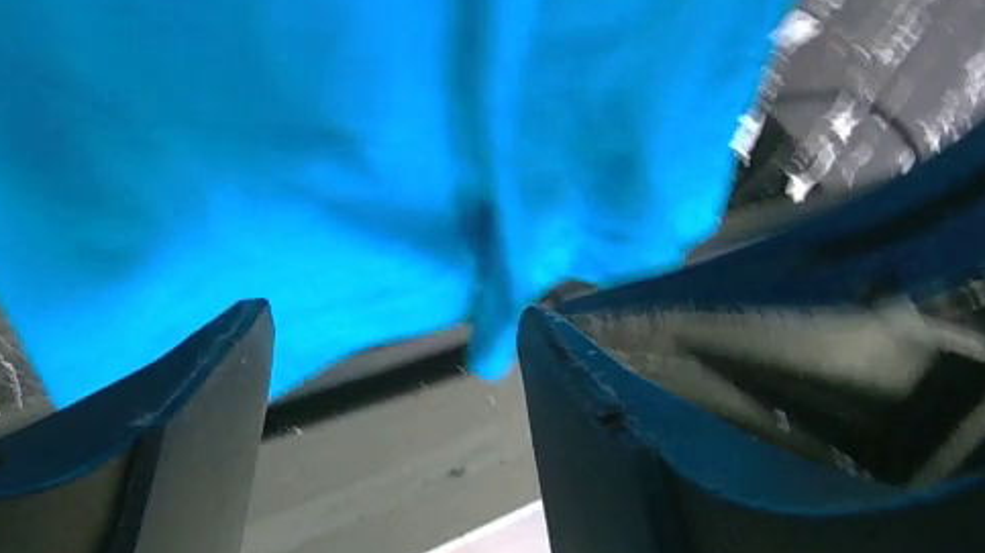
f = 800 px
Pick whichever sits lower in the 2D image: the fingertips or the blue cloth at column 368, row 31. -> the fingertips
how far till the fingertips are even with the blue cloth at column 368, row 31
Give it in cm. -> approx. 4.9cm
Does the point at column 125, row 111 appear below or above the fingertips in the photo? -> above
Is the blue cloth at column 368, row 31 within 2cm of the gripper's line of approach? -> no
